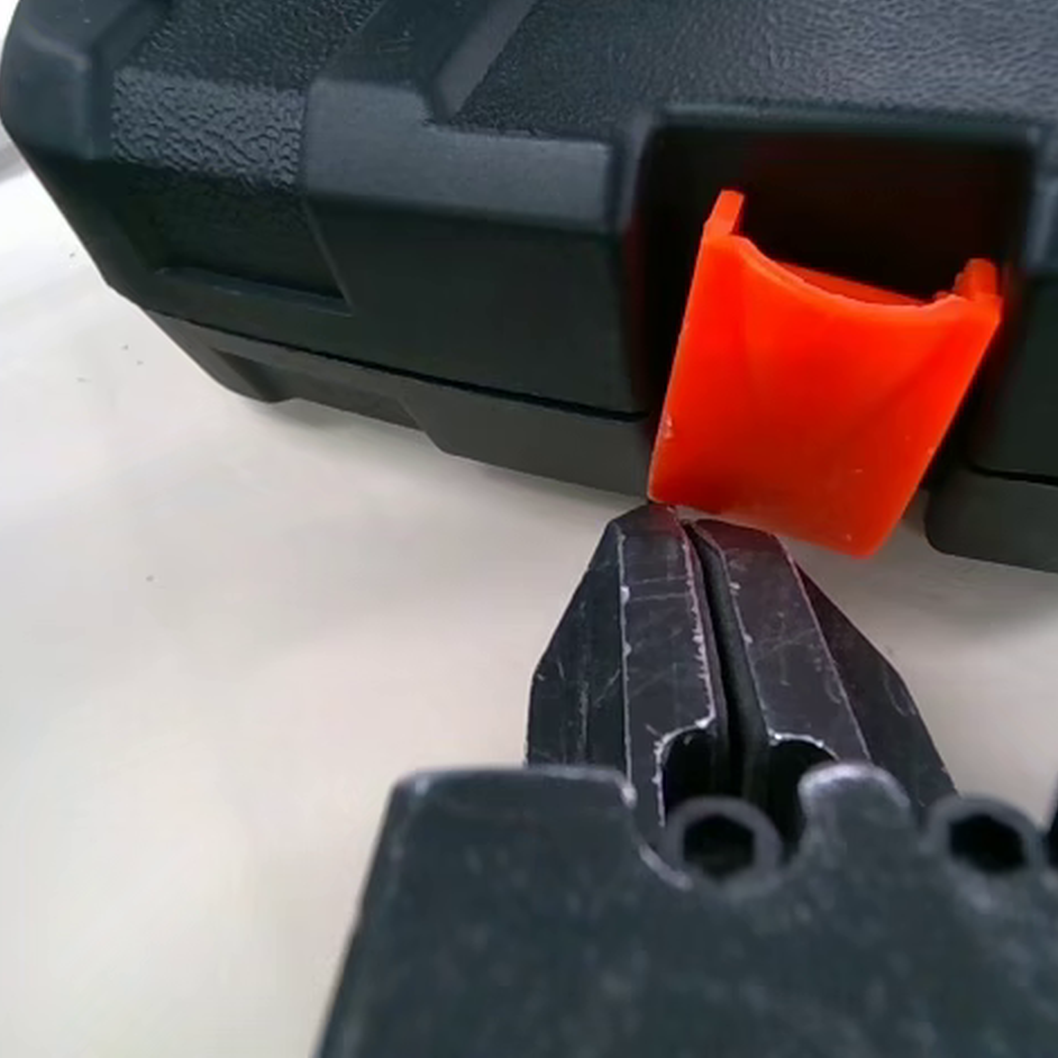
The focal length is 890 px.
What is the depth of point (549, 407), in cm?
10.9
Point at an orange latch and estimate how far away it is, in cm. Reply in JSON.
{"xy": [823, 396], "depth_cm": 7.8}
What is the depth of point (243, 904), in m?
0.111
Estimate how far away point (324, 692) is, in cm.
12.5
